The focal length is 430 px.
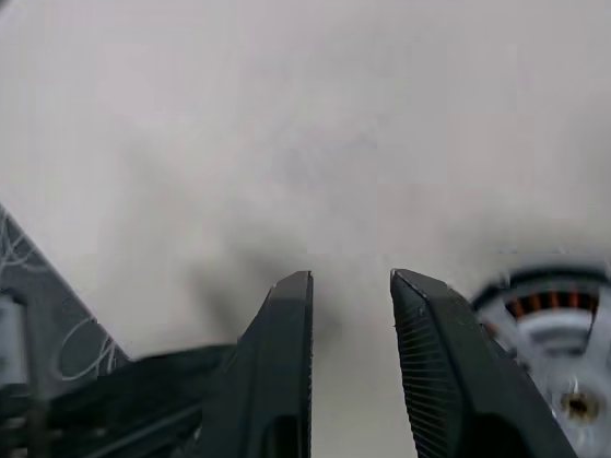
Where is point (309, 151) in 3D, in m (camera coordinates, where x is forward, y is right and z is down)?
(0.232, 0.003, -0.041)

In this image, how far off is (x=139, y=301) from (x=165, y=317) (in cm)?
2.3

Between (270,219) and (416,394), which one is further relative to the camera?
(270,219)

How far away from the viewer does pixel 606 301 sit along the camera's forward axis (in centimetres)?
14.3

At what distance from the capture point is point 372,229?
8.06 inches

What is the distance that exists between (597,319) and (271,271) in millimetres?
136

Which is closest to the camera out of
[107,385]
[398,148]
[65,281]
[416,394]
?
[416,394]

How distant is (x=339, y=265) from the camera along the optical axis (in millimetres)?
203

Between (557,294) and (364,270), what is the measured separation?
7.8 centimetres

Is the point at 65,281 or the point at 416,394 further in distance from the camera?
the point at 65,281

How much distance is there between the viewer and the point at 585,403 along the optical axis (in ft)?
0.446

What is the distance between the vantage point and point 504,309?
157 mm

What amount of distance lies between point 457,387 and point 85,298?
0.843 ft

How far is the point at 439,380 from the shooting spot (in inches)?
2.59

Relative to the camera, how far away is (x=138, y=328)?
0.238m

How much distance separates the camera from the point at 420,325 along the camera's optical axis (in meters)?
0.076

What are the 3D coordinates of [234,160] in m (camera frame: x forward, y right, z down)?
(0.250, -0.041, -0.040)

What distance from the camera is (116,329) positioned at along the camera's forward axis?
0.803ft

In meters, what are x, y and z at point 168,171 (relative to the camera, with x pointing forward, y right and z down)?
(0.268, -0.085, -0.036)

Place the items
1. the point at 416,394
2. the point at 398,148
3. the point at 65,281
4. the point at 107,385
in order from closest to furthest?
1. the point at 416,394
2. the point at 107,385
3. the point at 398,148
4. the point at 65,281

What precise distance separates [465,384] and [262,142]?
0.205 metres

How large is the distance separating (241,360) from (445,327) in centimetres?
3.3

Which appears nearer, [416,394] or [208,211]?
[416,394]
